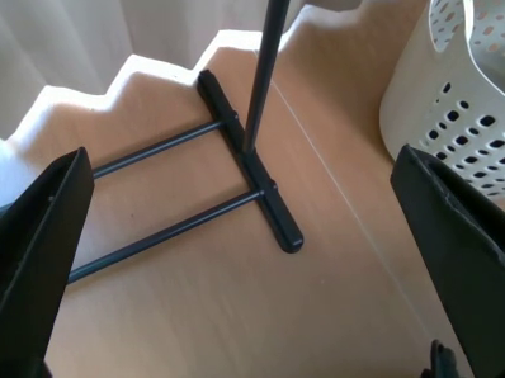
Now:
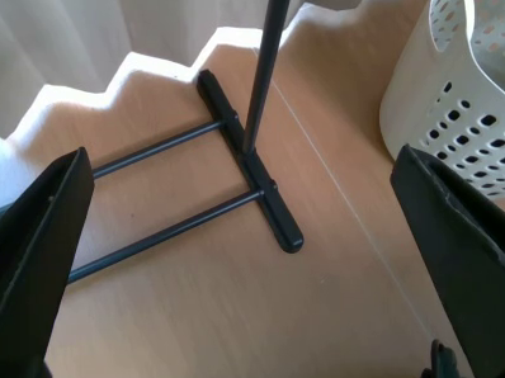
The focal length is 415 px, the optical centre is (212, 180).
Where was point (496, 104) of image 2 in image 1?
[495, 105]
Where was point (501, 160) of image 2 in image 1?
[500, 160]
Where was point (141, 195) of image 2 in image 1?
[141, 196]
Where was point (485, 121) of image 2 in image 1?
[484, 121]
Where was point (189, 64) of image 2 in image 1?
[191, 66]
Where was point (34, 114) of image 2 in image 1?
[35, 115]
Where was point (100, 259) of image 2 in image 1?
[100, 259]
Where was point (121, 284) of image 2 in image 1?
[120, 284]
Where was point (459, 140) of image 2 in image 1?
[459, 140]
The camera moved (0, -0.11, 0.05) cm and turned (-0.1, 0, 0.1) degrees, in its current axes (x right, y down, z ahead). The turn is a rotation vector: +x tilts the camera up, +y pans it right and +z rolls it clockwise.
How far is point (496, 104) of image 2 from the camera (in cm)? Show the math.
In image 1: (495, 105)
Lens distortion: small
Without the rotation = (495, 105) rotated by (0.1, 0, -0.1) degrees = (495, 104)
Parallax in x = 495 - 496 = -1 px, too small to triangulate
Estimated depth ≈ 51.8 cm
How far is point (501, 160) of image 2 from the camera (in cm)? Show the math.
In image 1: (500, 160)
Lens distortion: small
Without the rotation = (500, 160) rotated by (0.1, 0, -0.1) degrees = (500, 159)
Parallax in x = 500 - 501 = -1 px, too small to triangulate
Estimated depth ≈ 60.6 cm
